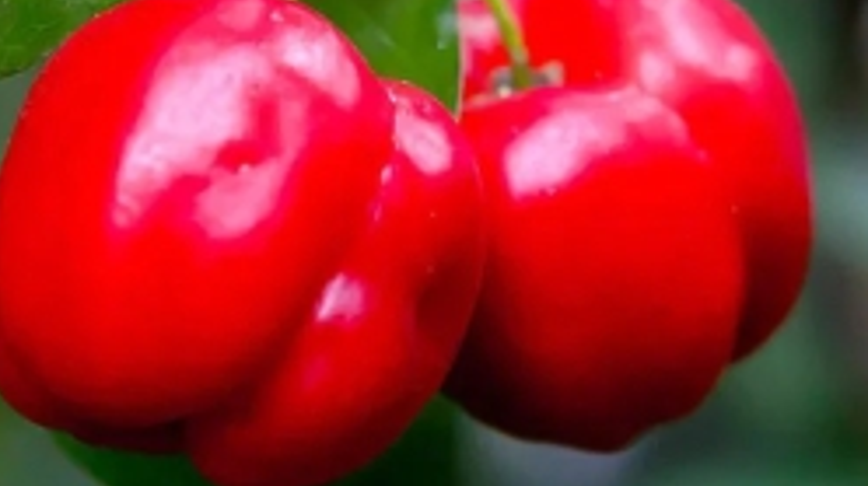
### Please report the distance between the lens and pixel <386, 358>. Roughly is fine.
From the lens, pixel <386, 358> is about 6 in away.

### depth from camera for the red cherry at <225, 243>
Roughly is fine.
From where the picture was taken, the red cherry at <225, 243> is about 6 in away.

### What's the camera depth reading for the pair of red fruit at <386, 225>? Roughly is fine.
From where the picture was taken, the pair of red fruit at <386, 225> is about 6 in away.

### How far off is pixel <544, 414> from whoever took this picture? Roughly is fine.
In camera coordinates, pixel <544, 414> has a depth of 6 in.

### What distance separates pixel <649, 1> from the camera? Roughly is fine.
Looking through the camera, pixel <649, 1> is about 7 in away.

### How far does pixel <138, 330> lie from the point of view of this shot? Roughly is fine.
Pixel <138, 330> lies at roughly 5 in from the camera.

